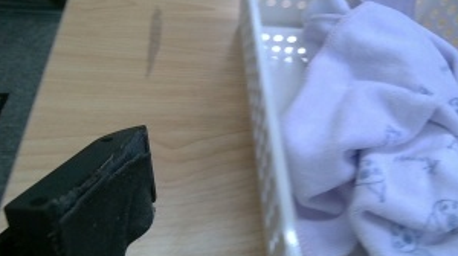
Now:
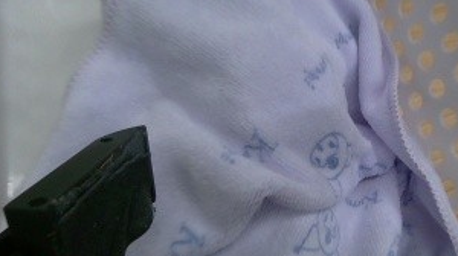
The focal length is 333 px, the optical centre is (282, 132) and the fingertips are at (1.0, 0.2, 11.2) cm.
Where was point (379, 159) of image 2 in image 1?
out of view
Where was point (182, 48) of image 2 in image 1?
[374, 51]
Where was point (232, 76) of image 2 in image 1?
[405, 62]
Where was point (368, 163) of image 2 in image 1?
out of view
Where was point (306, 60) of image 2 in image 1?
[439, 61]
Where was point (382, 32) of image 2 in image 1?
out of view
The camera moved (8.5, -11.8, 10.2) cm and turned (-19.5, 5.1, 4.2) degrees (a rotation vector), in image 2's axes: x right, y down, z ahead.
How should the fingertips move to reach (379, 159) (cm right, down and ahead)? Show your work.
Match in image 1: out of view, so can't triangulate
Depth by eye ≈ 15.9 cm
Right of the camera = (x - centre x) × depth / focal length = (379 - 282) × 15.9 / 333 = 4.6 cm
Down from the camera = (y - centre y) × depth / focal length = (159 - 132) × 15.9 / 333 = 1.3 cm
Offset = (right, down, depth) - fingertips = (4.6, 1.3, 15.9) - (1.0, 0.2, 11.2) = (3.6, 1.1, 4.7) cm
Between the fingers? no
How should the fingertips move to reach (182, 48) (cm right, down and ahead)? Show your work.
Match in image 1: (374, 51)
Lens distortion: small
Corrected for the turn = (374, 51) rotated by (19.5, -5.1, -4.2) degrees = (343, -89)
Disparity in x = 343 - 182 = 161 px
Pixels from centre = 343 - 282 = 61 px
Depth = (focal length × move right - pixels from centre × move ahead) / disparity = (333 × 8.5 - 61 × 10.2) / 161 = (2830.5 - 622.2) / 161 = 2208.3 / 161 = 13.7 cm
Right of the camera = (x - centre x) × depth / focal length = (182 - 282) × 13.7 / 333 = -4.1 cm
Down from the camera = (y - centre y) × depth / focal length = (48 - 132) × 13.7 / 333 = -3.5 cm
Offset = (right, down, depth) - fingertips = (-4.1, -3.5, 13.7) - (1.0, 0.2, 11.2) = (-5.1, -3.7, 2.5) cm
Between the fingers? no
